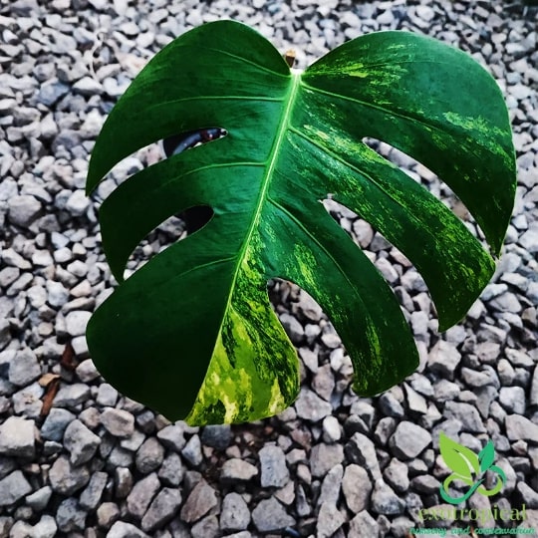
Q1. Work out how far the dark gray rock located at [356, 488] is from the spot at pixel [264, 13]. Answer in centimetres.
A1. 53.9 centimetres

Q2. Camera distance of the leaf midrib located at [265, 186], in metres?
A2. 0.507 metres

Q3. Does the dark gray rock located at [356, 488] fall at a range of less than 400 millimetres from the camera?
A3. no

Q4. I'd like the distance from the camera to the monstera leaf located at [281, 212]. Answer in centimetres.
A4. 50.2 centimetres

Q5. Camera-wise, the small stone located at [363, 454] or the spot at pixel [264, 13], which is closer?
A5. the small stone located at [363, 454]

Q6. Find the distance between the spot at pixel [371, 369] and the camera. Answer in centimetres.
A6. 49.4 centimetres

